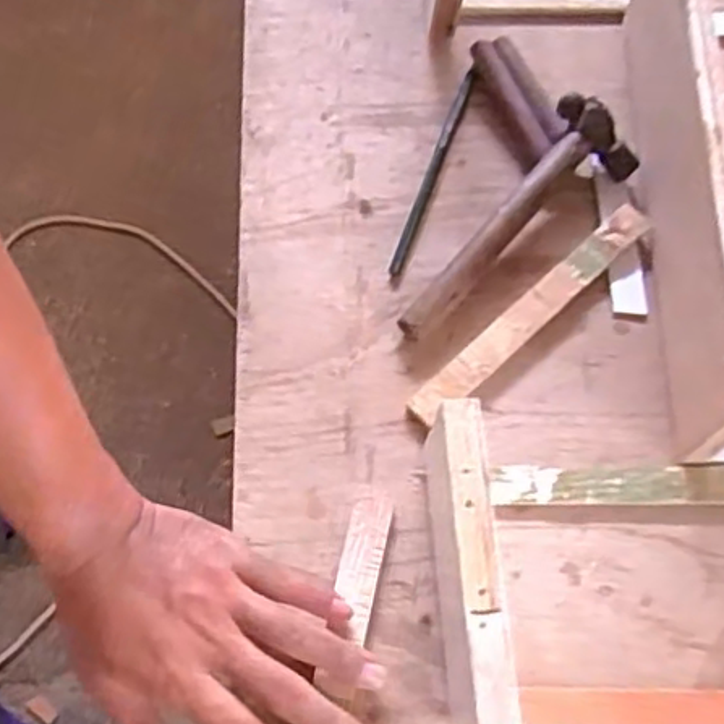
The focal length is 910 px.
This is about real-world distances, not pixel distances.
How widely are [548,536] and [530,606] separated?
0.04 meters

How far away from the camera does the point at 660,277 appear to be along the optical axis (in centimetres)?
55.8

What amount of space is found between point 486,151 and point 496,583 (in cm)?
29.3

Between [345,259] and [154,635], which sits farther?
[345,259]

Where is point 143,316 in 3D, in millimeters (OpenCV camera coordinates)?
(-318, -66, 1283)

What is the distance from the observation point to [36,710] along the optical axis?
3.639 feet

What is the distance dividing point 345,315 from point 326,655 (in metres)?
0.20

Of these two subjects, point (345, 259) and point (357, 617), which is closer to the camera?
point (357, 617)

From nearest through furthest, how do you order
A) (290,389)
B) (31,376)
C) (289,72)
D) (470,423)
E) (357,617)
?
(31,376) < (470,423) < (357,617) < (290,389) < (289,72)

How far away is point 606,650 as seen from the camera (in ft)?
1.59

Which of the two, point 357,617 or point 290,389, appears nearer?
point 357,617

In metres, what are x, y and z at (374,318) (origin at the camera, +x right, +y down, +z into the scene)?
(0.006, -0.026, 0.543)

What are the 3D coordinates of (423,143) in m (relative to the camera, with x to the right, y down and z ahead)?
(0.037, -0.139, 0.582)

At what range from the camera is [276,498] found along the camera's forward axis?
503 mm

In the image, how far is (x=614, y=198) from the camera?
574 mm

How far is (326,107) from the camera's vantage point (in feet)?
1.93

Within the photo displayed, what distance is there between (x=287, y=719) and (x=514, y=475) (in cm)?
17.8

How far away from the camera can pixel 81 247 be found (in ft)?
4.33

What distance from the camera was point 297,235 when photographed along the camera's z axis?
0.56 metres

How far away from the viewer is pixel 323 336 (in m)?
0.54

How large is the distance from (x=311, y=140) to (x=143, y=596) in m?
0.30

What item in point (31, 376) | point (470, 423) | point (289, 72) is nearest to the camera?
point (31, 376)

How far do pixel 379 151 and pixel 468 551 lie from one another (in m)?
0.28
